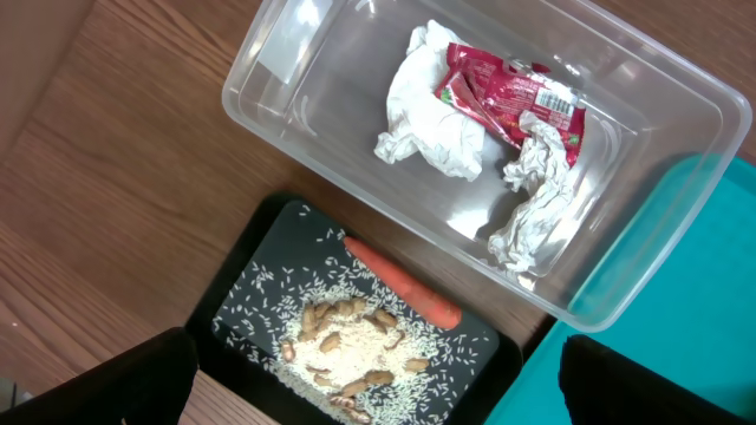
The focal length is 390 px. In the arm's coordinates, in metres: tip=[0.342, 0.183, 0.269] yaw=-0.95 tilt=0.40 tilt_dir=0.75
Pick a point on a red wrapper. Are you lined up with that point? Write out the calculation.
Red wrapper: at (513, 96)
Going straight down, the gripper lands at: (393, 233)
Offset right in the image ≈ 0.098 m
Offset up in the image ≈ 0.119 m
Image right, in the arm's axes = (cos(yaw), sin(yaw)) = (cos(-0.95), sin(-0.95)) = (0.582, -0.813)
Image up, in the arm's axes = (-sin(yaw), cos(yaw)) = (0.813, 0.582)
Move = offset right · image right + offset up · image up = 0.098 · (0.582, -0.813) + 0.119 · (0.813, 0.582) = (0.154, -0.010) m
Goal = tip + move = (0.342, 0.183) + (0.154, -0.010) = (0.496, 0.173) m
Length of the move = √(0.154² + (-0.010)²) = 0.154 m
Lined up (within 0.02 m)? 0.154 ≥ 0.02, so no
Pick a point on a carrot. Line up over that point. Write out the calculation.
Carrot: at (402, 283)
Going straight down, the gripper lands at: (393, 233)
Offset right in the image ≈ 0.009 m
Offset up in the image ≈ -0.042 m
Image right, in the arm's axes = (cos(yaw), sin(yaw)) = (cos(-0.95), sin(-0.95)) = (0.582, -0.813)
Image up, in the arm's axes = (-sin(yaw), cos(yaw)) = (0.813, 0.582)
Move = offset right · image right + offset up · image up = 0.009 · (0.582, -0.813) + (-0.042) · (0.813, 0.582) = (-0.029, -0.032) m
Goal = tip + move = (0.342, 0.183) + (-0.029, -0.032) = (0.313, 0.151) m
Length of the move = √((-0.029)² + (-0.032)²) = 0.043 m
Lined up before the move (within 0.02 m)? 0.043 ≥ 0.02, so no
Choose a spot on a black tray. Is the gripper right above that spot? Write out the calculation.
Black tray: at (255, 266)
Going straight down, the gripper lands at: (393, 233)
Offset right in the image ≈ -0.135 m
Offset up in the image ≈ -0.034 m
Image right, in the arm's axes = (cos(yaw), sin(yaw)) = (cos(-0.95), sin(-0.95)) = (0.582, -0.813)
Image up, in the arm's axes = (-sin(yaw), cos(yaw)) = (0.813, 0.582)
Move = offset right · image right + offset up · image up = -0.135 · (0.582, -0.813) + (-0.034) · (0.813, 0.582) = (-0.106, 0.090) m
Goal = tip + move = (0.342, 0.183) + (-0.106, 0.090) = (0.236, 0.273) m
Length of the move = √((-0.106)² + 0.090²) = 0.139 m
Lined up (within 0.02 m)? 0.139 ≥ 0.02, so no
